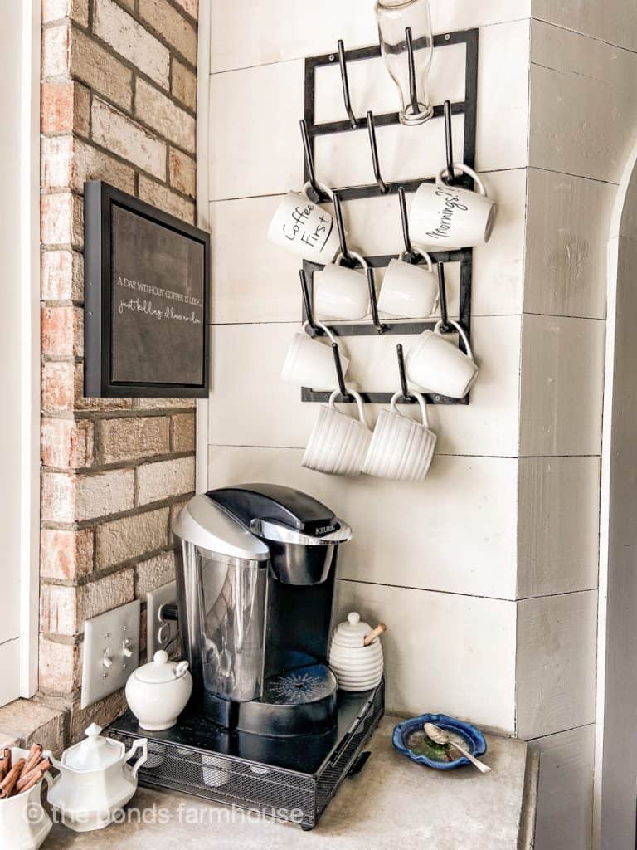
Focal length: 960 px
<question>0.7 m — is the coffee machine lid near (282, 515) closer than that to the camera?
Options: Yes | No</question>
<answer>No</answer>
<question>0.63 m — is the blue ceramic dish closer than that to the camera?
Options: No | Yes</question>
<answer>No</answer>
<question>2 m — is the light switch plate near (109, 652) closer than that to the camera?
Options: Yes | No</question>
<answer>Yes</answer>
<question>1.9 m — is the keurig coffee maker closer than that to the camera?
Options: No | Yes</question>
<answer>Yes</answer>
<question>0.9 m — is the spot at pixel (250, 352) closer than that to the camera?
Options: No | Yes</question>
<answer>No</answer>
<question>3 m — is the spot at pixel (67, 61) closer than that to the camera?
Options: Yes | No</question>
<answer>Yes</answer>
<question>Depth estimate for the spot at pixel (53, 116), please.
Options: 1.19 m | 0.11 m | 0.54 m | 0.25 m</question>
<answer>1.19 m</answer>
